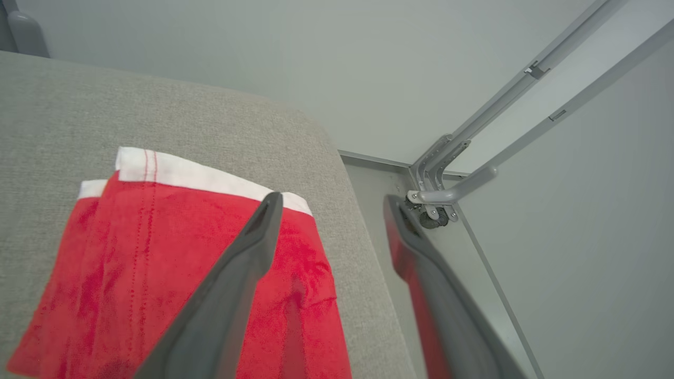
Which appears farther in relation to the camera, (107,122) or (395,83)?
(395,83)

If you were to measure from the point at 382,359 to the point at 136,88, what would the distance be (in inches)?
12.30

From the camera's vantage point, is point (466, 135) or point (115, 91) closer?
point (115, 91)

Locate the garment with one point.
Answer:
[157,252]

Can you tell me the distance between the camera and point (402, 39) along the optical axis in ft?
1.72

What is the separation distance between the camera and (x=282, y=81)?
0.56m

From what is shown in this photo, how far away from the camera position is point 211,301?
0.06 m

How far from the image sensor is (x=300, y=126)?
0.30 m

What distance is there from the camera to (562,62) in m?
0.58

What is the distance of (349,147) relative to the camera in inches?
31.38

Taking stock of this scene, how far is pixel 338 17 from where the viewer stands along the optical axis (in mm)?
471

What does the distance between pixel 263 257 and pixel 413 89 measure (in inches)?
25.89

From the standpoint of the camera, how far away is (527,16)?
527mm

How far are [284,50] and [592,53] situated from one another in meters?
0.67

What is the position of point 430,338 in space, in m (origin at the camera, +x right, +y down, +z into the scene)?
(0.024, 0.038, 0.063)

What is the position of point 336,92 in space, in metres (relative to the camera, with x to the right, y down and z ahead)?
(0.001, -0.224, 0.612)

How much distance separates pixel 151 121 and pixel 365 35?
439mm

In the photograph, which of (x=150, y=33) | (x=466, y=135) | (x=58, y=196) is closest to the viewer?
(x=58, y=196)
